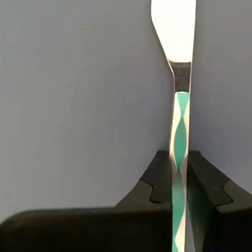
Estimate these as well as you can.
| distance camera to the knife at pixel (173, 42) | 9.6cm |
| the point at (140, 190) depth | 6.8cm |
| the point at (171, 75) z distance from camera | 10.0cm |
